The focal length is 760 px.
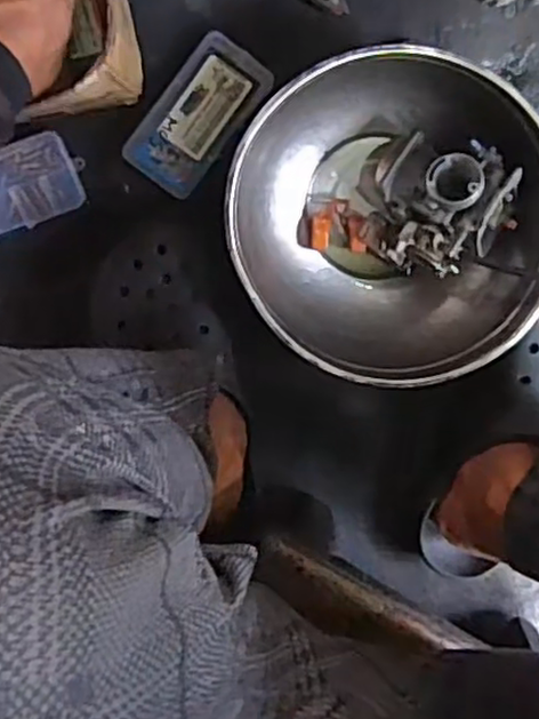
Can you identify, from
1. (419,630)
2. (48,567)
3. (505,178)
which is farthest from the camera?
(419,630)

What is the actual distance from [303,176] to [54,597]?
0.492 metres

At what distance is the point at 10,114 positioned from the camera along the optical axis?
459 mm

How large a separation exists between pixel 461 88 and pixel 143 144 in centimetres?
25.7

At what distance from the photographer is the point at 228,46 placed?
583 mm

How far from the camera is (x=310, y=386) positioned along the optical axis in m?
0.666

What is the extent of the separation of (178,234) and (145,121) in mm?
95

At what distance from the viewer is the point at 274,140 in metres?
0.584

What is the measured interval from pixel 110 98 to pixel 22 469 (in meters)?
0.417

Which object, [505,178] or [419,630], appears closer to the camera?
[505,178]

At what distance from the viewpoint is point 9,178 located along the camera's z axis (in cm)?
61.1

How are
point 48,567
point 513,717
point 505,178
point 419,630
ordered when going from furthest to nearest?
point 419,630 → point 505,178 → point 513,717 → point 48,567

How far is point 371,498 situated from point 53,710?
537mm

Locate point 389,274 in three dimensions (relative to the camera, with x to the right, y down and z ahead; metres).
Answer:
(0.106, -0.077, 0.658)

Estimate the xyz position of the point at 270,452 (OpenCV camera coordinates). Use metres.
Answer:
(0.001, 0.074, 0.663)

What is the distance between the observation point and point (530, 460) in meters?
0.590

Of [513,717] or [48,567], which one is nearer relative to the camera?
[48,567]

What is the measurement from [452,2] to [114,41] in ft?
0.953

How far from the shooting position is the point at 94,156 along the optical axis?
62.3cm

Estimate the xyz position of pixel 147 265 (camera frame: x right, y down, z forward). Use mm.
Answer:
(-94, -76, 593)

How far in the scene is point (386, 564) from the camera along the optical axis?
28.89 inches

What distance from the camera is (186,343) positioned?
58.6 cm
